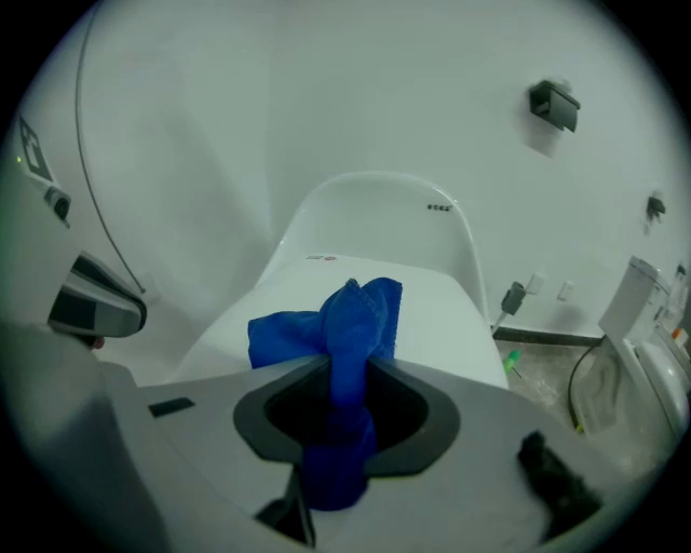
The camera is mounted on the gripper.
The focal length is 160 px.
What depth does the camera see the lid near (443, 314) at in inches? No need to be exact. Reply in plain English.
In this image, the depth of the lid near (443, 314) is roughly 8 inches.

Depth-wise, the cloth near (349, 314) or the point at (378, 257): which comes first? Reply in plain English.
Comparing the cloth near (349, 314) and the point at (378, 257), the smaller distance from the camera belongs to the cloth near (349, 314).

Which is nearer in depth, the point at (218, 212) or the point at (312, 221)? Reply in plain English.
The point at (218, 212) and the point at (312, 221) differ in depth, and the closer of them is the point at (312, 221).

Estimate the distance from the camera to the point at (340, 333). In inches, please. No need to be exact. Reply in plain English.
The point at (340, 333) is at a depth of 4 inches.

checking depth order, the point at (328, 162) or the point at (380, 292) nearer the camera? Reply in plain English.
In the comparison between the point at (328, 162) and the point at (380, 292), the closer to the camera is the point at (380, 292).

